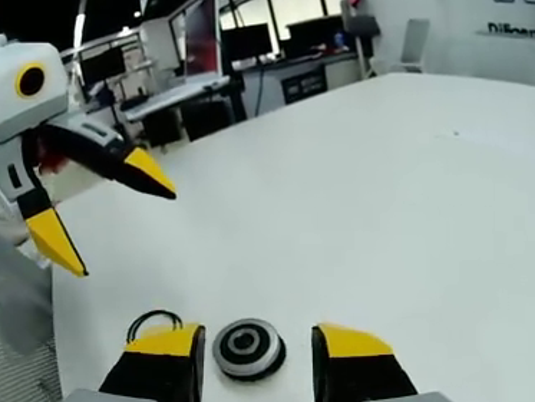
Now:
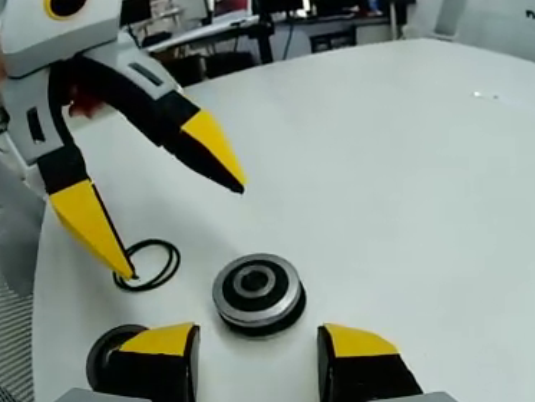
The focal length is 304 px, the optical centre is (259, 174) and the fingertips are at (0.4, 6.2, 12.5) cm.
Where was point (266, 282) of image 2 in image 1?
[253, 341]
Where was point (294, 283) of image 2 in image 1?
[275, 339]
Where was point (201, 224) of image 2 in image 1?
[194, 286]
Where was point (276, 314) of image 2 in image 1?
[264, 364]
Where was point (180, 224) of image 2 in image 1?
[176, 290]
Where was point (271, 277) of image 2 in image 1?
[257, 337]
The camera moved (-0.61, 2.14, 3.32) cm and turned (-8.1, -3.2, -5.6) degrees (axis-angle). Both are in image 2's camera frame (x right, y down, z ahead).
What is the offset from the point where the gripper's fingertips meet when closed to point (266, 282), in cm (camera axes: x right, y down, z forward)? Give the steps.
Match in image 1: (253, 341)
Lens distortion: too large to triangulate
Depth by eye ≈ 13.4 cm
Right of the camera = (x − centre x) × depth ÷ focal length = (266 − 259) × 13.4 ÷ 304 = 0.3 cm
Down from the camera = (y − centre y) × depth ÷ focal length = (282 − 174) × 13.4 ÷ 304 = 4.8 cm
Offset = (right, down, depth) − fingertips = (0.3, 4.8, 13.4) − (0.4, 6.2, 12.5) = (-0.1, -1.4, 0.9) cm
Would the fingertips close on that exact spot? maybe
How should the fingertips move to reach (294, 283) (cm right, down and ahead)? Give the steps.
Match in image 1: (275, 339)
Lens distortion: too large to triangulate
Depth by eye ≈ 13.1 cm
Right of the camera ≈ 1.6 cm
Down from the camera ≈ 4.9 cm
Offset = (right, down, depth) − fingertips = (1.6, 4.9, 13.1) − (0.4, 6.2, 12.5) = (1.2, -1.3, 0.6) cm
Would the fingertips close on that exact spot? maybe
